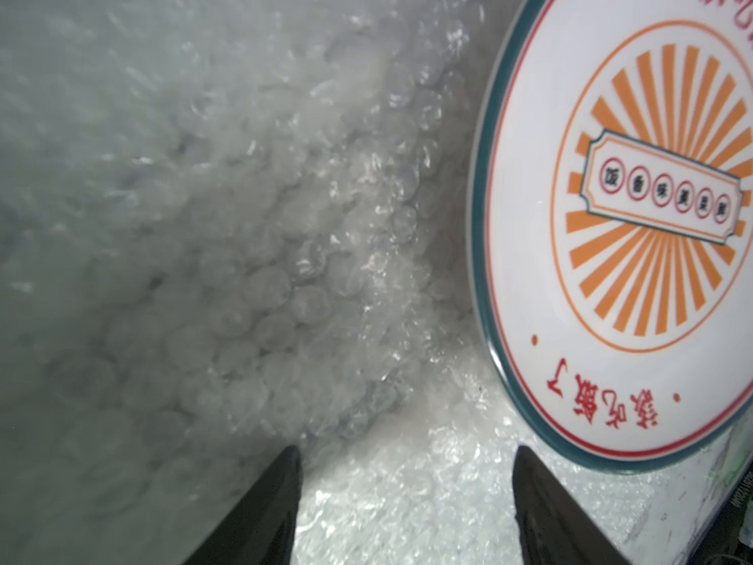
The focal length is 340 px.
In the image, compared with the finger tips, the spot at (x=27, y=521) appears lower.
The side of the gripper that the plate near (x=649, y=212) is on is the right.
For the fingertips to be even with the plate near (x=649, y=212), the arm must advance 5.4 centimeters.
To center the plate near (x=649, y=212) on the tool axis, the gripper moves 9.0 centimeters right and 5.0 centimeters up.
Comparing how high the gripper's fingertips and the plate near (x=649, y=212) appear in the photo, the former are lower.
